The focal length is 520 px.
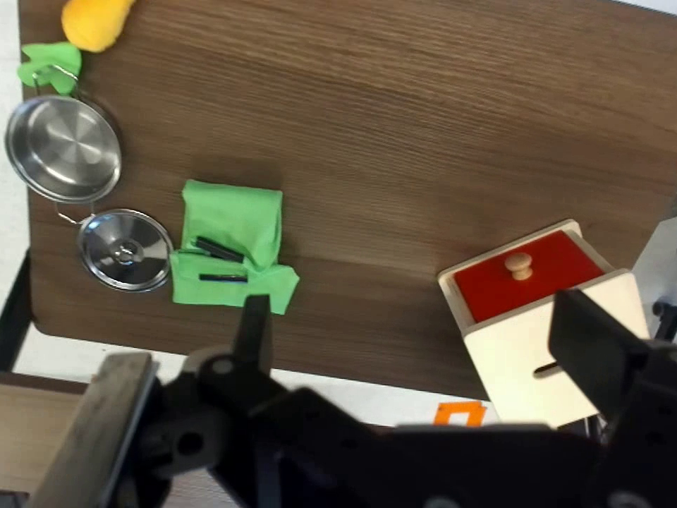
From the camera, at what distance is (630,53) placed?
471mm

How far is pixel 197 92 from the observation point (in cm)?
46.6

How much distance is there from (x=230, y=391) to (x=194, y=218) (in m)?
0.429

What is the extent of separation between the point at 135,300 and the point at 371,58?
1.179ft

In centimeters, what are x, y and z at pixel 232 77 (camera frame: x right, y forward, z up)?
(-9.5, 46.1, 15.8)

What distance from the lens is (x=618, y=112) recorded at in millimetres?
494

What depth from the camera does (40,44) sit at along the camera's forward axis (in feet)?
1.394

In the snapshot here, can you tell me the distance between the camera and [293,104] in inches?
18.68

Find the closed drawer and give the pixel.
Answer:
(540, 278)

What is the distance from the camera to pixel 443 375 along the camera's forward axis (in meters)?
0.636

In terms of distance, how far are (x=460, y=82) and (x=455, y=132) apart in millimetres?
45

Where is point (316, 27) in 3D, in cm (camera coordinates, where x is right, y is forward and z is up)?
(-1.9, 44.4, 19.5)

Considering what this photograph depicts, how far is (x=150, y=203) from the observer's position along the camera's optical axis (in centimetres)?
51.7

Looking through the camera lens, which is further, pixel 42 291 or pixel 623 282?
pixel 42 291

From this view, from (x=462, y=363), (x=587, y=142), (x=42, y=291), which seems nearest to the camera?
(x=587, y=142)

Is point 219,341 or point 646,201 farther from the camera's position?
point 219,341

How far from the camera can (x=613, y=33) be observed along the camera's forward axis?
463 millimetres

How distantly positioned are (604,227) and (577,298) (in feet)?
1.447
